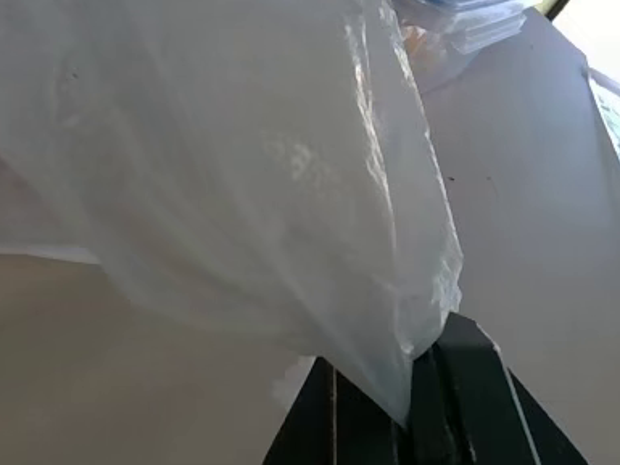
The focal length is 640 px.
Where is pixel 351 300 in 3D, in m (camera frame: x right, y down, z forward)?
(0.005, 0.008, 0.072)

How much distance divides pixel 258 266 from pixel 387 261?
1.5cm

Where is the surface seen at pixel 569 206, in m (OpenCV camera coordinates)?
(0.139, -0.014, 0.339)

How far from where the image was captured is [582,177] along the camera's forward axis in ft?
1.203

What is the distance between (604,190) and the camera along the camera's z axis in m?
0.368

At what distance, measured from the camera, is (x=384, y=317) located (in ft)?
0.233

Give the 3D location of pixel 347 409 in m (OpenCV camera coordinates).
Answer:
(0.004, 0.018, 0.065)

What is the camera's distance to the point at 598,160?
39.1 centimetres

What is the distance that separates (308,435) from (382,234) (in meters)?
0.025

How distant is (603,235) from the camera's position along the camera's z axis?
0.334m

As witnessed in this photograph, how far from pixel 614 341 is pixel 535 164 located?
0.114 metres

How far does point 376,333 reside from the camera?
0.230 feet

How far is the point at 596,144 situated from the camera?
1.329 ft

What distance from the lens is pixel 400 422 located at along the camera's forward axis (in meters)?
0.064

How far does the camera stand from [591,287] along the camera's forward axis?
0.980 feet
